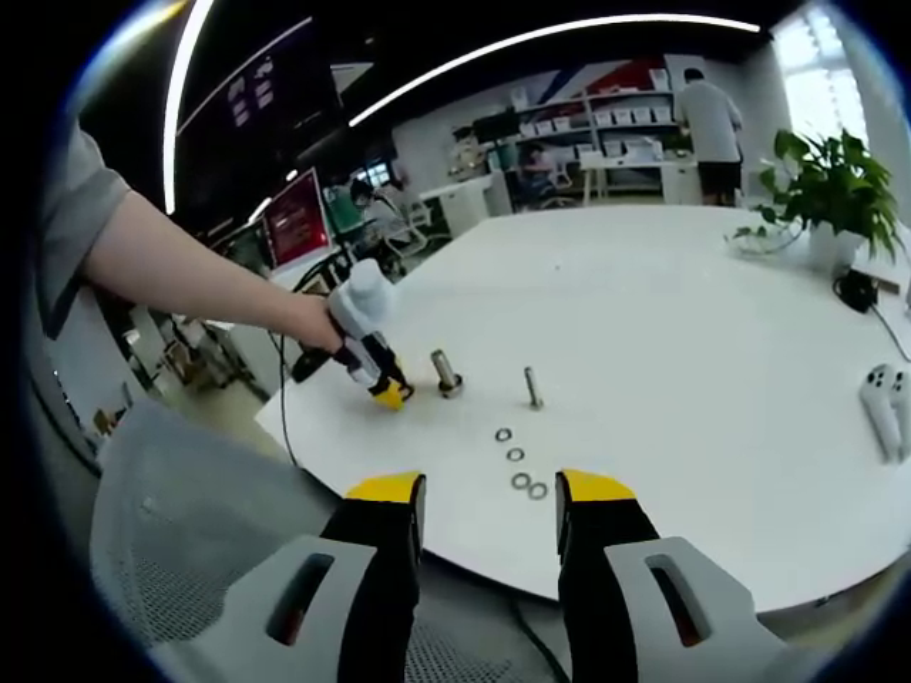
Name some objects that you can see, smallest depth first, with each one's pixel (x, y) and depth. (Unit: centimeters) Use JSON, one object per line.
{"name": "metal washer", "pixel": [521, 481], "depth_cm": 27.0}
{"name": "metal bolt", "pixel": [450, 383], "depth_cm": 39.1}
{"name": "red display board", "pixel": [296, 228], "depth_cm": 72.1}
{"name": "green potted plant", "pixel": [678, 143], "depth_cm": 206.6}

